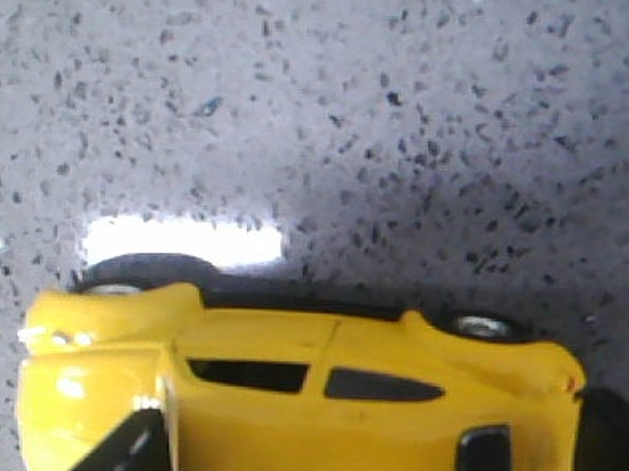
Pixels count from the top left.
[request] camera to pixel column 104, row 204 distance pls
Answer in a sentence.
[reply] The depth is 15.5 cm.
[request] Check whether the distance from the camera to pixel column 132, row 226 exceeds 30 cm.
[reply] no
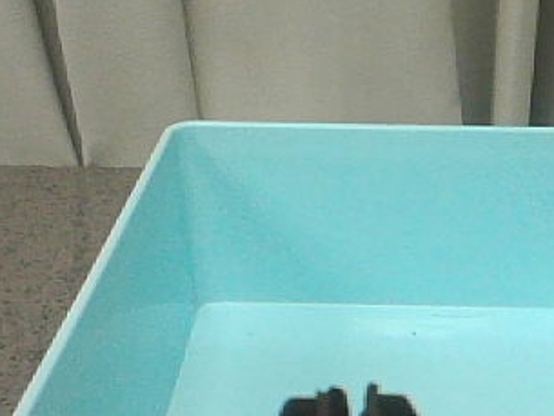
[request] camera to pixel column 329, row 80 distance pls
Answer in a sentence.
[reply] The depth is 60.5 cm.
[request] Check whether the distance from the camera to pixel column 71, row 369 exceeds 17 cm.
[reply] yes
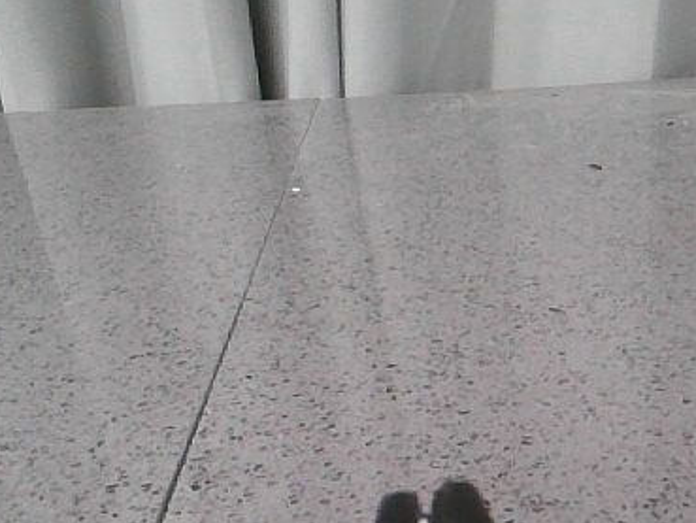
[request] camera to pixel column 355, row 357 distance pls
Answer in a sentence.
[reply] The depth is 32.5 cm.
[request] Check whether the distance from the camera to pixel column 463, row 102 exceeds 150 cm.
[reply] no
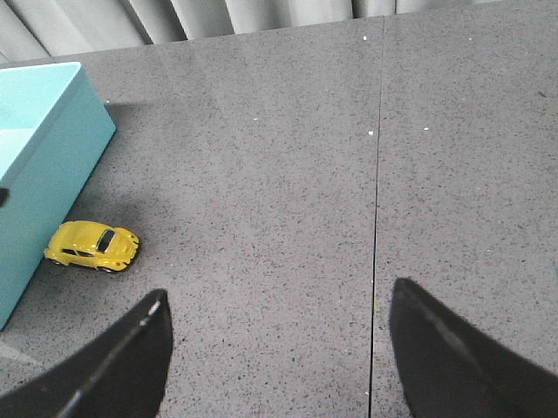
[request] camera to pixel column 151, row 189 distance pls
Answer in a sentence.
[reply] The depth is 50.7 cm.
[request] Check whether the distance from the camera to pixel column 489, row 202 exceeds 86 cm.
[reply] no
